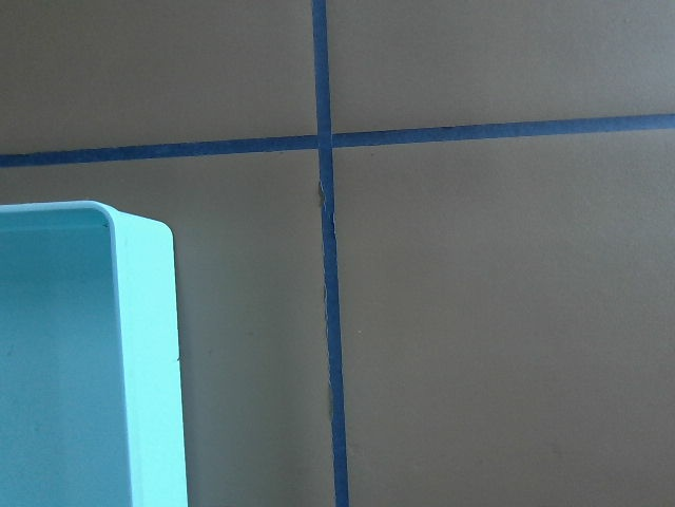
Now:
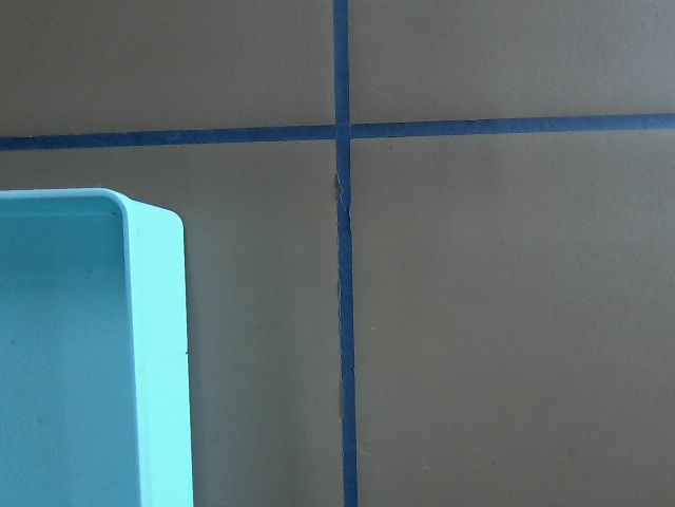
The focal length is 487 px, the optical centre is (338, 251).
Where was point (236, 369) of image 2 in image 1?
[227, 374]
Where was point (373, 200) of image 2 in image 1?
[356, 206]
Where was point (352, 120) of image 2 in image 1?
[334, 130]
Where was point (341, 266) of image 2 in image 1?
[326, 272]
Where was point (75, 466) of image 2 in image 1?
[72, 472]
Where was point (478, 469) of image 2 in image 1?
[465, 467]
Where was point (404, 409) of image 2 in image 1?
[391, 410]
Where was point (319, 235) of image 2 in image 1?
[304, 241]
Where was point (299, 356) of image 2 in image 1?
[287, 360]
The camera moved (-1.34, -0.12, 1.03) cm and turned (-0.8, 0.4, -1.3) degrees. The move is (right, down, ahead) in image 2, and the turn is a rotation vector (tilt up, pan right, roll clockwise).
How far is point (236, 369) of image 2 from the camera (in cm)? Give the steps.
Match in image 1: (227, 374)
Lens distortion: small
With the camera's turn undone = (227, 374) rotated by (0.8, -0.4, 1.3) degrees = (221, 364)
Parallax in x = 221 - 236 = -15 px
Pixels from centre = 221 - 338 = -117 px
Depth = (focal length · move right - pixels from centre · move ahead) / parallax = (487 · (-1.34) - (-117) · 1.03) / (-15) = (-652.58 - (-120.51)) / (-15) = -532.07 / (-15) = 35.5 cm
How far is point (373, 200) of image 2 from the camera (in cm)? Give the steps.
Match in image 1: (356, 206)
Lens distortion: small
With the camera's turn undone = (356, 206) rotated by (0.8, -0.4, 1.3) degrees = (354, 200)
Parallax in x = 354 - 373 = -19 px
Pixels from centre = 354 - 338 = 16 px
Depth = (focal length · move right - pixels from centre · move ahead) / parallax = (487 · (-1.34) - 16 · 1.03) / (-19) = (-652.58 - 16.48) / (-19) = -669.06 / (-19) = 35.2 cm
